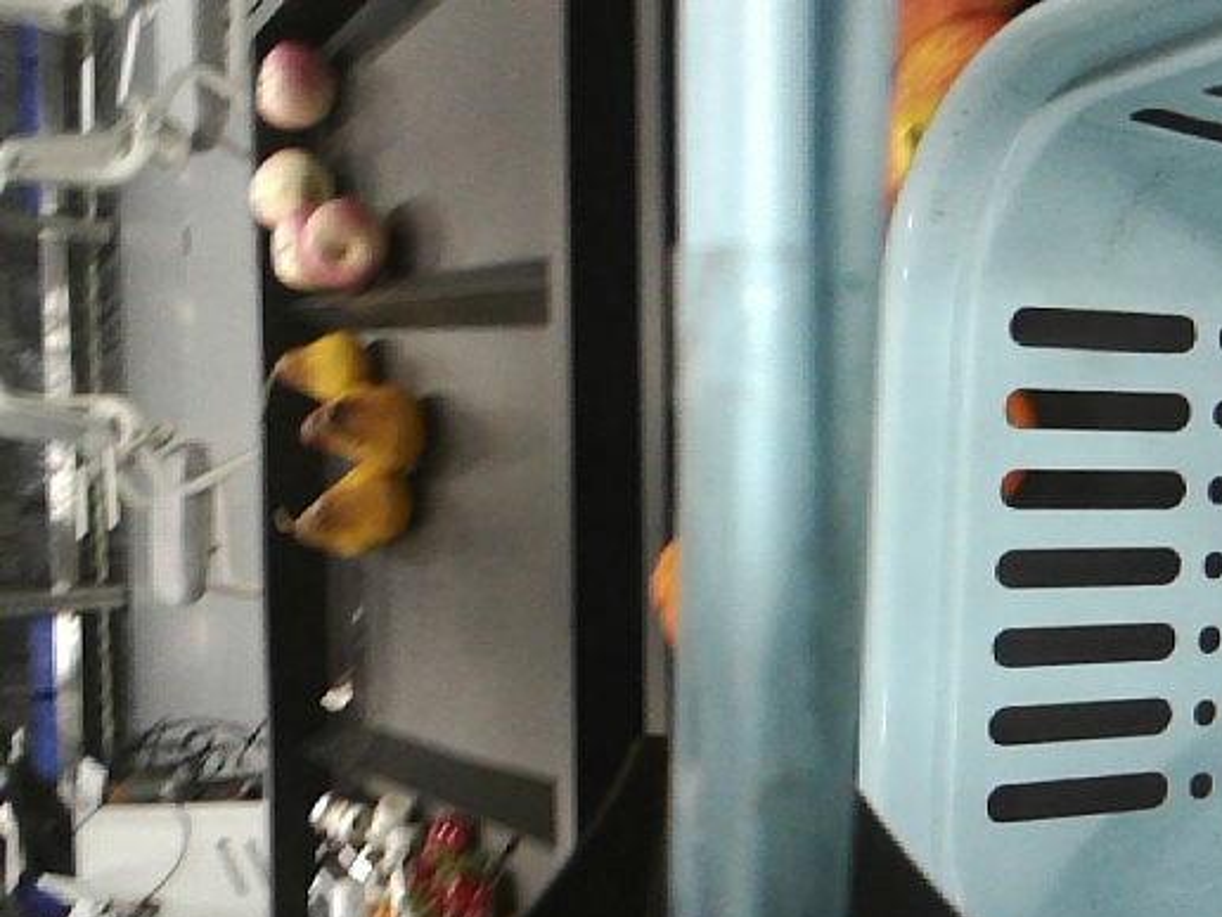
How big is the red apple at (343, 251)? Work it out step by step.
Actual size ≈ 8.5 cm
Edge pixels: (343, 197), (343, 287)
Size in pixels = 287 - 197 = 90 px
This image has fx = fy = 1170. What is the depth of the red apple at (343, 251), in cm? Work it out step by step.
Distance = focal length · actual size / size in pixels = 1170 · 8.5 / 90 = 110.5 cm
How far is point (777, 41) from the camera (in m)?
0.075
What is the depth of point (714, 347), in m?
0.076
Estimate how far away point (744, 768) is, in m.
0.083
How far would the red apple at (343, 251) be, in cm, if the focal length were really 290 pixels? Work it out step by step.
Distance = focal length · actual size / size in pixels = 290 · 8.5 / 90 = 27.4 cm
